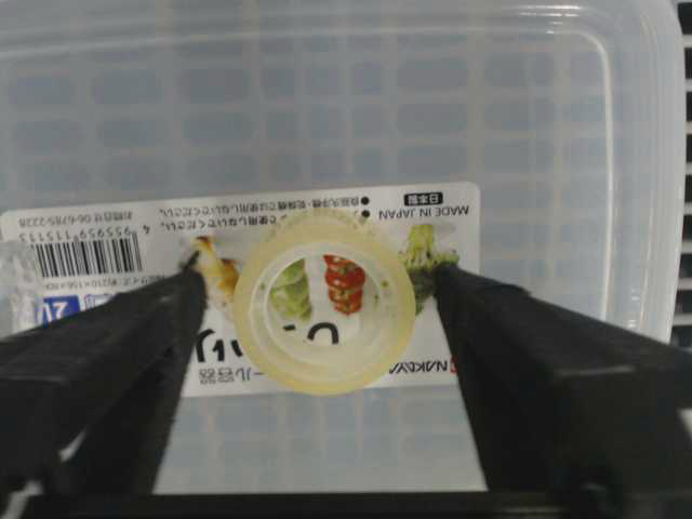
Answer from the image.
The distance between the camera and the spot at pixel (241, 15) comes out to 15.0 cm.
Straight-line distance, the spot at pixel (167, 66) to the spot at pixel (241, 15): 2.0 cm.
The spot at pixel (539, 57) lies at roughly 15.2 cm from the camera.
The direct distance between the spot at pixel (539, 57) and the spot at pixel (90, 154) works out to 10.4 cm.
The z-distance from the camera to the spot at pixel (90, 154) is 15.9 cm.
